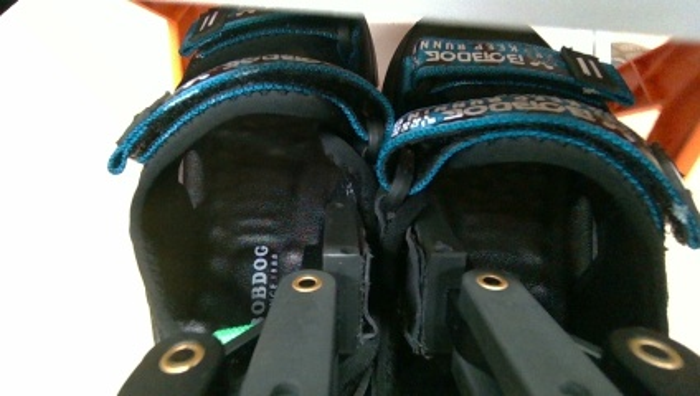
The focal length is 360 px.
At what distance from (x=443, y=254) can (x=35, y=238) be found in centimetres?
27.3

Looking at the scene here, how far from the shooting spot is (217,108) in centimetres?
8.1

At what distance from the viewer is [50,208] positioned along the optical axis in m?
0.240

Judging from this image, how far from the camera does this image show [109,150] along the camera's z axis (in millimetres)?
258

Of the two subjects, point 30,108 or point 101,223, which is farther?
point 30,108

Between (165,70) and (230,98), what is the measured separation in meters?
0.259

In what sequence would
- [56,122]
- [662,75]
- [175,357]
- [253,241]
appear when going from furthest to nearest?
[56,122]
[662,75]
[253,241]
[175,357]

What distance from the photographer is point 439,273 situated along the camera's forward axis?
0.070m

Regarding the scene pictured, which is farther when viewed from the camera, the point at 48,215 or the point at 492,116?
the point at 48,215

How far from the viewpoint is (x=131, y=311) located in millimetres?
201

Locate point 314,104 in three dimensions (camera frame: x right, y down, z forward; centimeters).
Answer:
(-0.8, -2.2, 8.3)

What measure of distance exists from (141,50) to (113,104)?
6.2 cm

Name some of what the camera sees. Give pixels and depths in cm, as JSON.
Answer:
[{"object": "orange posts", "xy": [669, 91], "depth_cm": 16.4}]

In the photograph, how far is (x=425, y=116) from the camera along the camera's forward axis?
0.078 m

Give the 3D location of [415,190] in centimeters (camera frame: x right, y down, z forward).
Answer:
(1.6, -0.2, 8.5)

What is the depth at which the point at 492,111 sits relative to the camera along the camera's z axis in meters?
0.075

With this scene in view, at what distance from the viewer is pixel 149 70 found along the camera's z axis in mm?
295

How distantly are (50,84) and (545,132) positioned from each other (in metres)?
0.377
